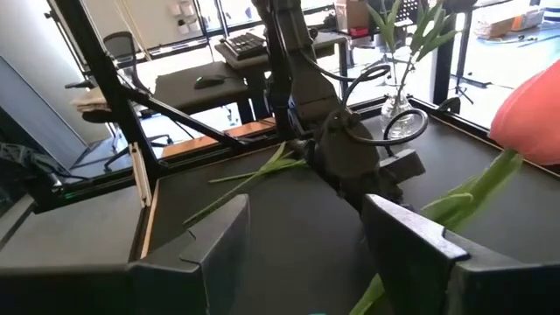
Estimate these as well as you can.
1. What lateral and vertical jog brings the TCP onto the line toward the pink tulip? Use a full sentence.
You point straight at the pink tulip after moving 91 millimeters to the right and 28 millimeters up.
2. what's the forward distance to the pink tulip from the fingertips along the gripper's pointing direction
Use a full sentence.
Measured along the approach axis, the fingertips are short of the pink tulip by 20 millimeters.
